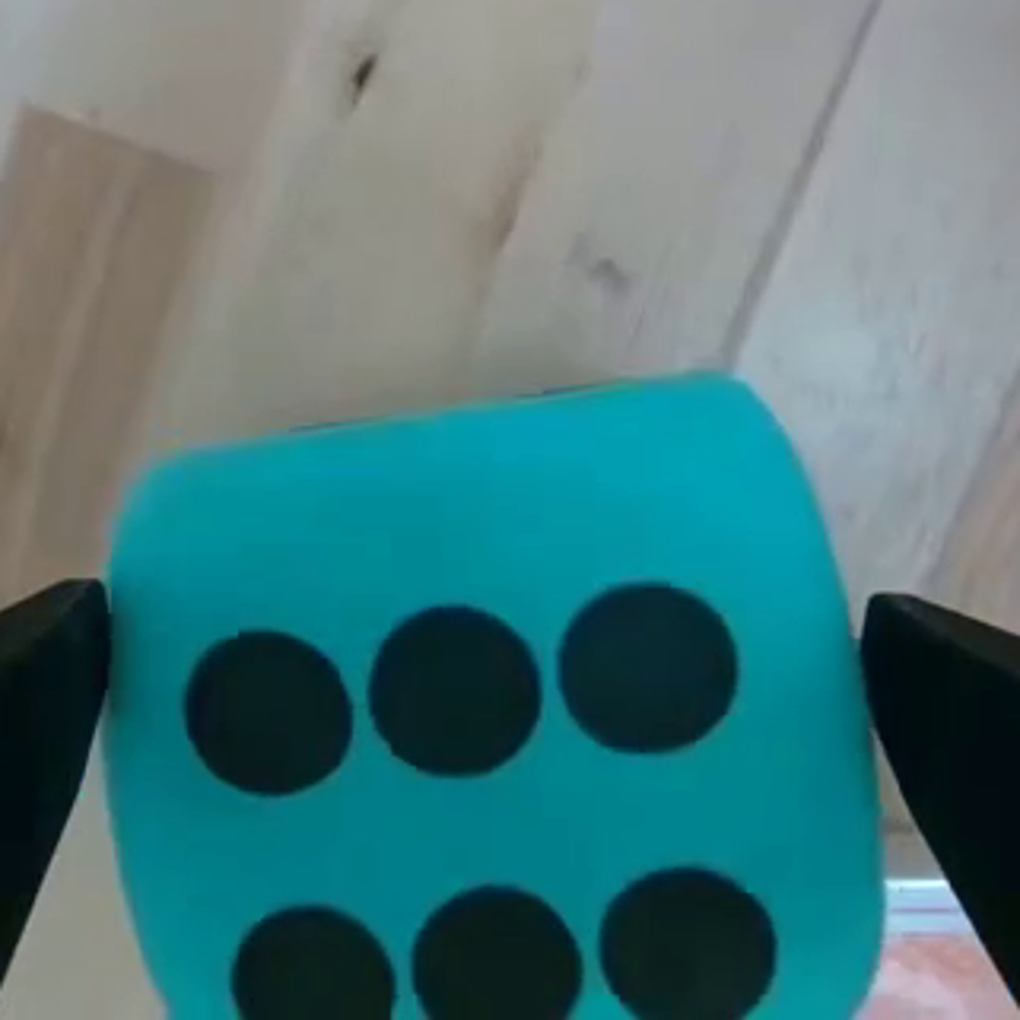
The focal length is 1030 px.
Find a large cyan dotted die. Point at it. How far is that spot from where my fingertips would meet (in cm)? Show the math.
Where the fingertips would meet: at (490, 629), depth ≈ 10.9 cm
Large cyan dotted die: at (494, 792), depth ≈ 10.2 cm
Forward = object depth - fingertip depth = 10.2 - 10.9 = -0.7 cm
Right of the fingertips ≈ 0.0 cm
Down from the fingertips ≈ 1.5 cm
Total distance = √(forward² + right² + down²) = √((-0.7)² + 0.0² + 1.5²) = 1.7 cm
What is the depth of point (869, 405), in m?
0.174
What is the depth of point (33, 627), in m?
0.092
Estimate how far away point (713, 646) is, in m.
0.101
